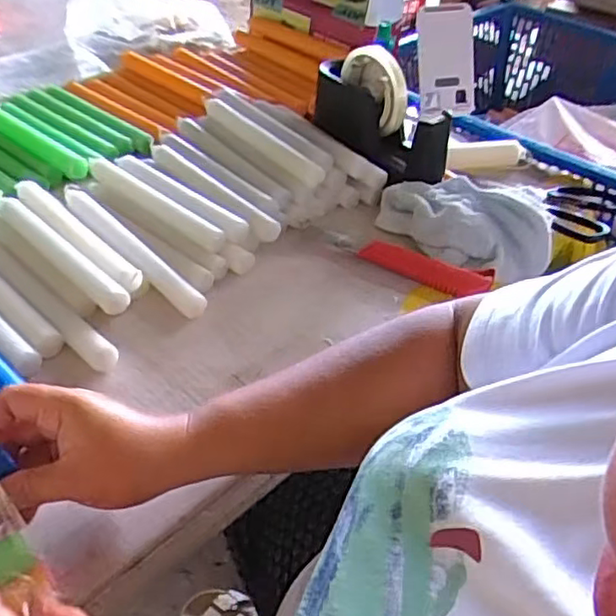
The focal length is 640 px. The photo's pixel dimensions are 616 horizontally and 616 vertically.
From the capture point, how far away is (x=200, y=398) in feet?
1.598

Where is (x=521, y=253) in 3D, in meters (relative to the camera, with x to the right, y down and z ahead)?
(0.200, -0.051, 0.605)

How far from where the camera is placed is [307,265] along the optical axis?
60.3 centimetres

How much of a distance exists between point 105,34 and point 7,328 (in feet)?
2.036

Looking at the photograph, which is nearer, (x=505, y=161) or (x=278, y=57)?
(x=505, y=161)

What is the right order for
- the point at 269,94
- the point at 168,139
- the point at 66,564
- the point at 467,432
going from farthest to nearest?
the point at 269,94
the point at 168,139
the point at 66,564
the point at 467,432

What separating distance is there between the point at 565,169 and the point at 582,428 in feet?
1.933

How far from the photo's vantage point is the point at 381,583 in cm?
26.6

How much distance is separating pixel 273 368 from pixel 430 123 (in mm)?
303

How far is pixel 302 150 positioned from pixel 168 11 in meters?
0.446

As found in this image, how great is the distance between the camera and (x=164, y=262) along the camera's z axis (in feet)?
1.878

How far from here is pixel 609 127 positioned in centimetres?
86.1

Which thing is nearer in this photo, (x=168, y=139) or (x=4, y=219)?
(x=4, y=219)

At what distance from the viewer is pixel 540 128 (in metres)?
0.881

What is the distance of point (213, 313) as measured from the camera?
21.87 inches

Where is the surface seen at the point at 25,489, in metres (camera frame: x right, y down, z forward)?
(-0.155, 0.100, 0.354)

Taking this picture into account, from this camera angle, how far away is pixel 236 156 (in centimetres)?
68.2

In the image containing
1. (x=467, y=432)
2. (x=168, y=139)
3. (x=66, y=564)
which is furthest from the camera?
(x=168, y=139)

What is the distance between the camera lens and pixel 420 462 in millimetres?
292

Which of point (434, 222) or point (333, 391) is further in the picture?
point (434, 222)

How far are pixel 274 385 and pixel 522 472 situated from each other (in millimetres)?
188

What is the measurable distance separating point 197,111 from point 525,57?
696mm

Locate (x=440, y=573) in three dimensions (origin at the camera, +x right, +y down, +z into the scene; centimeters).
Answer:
(5.2, 10.5, 25.4)
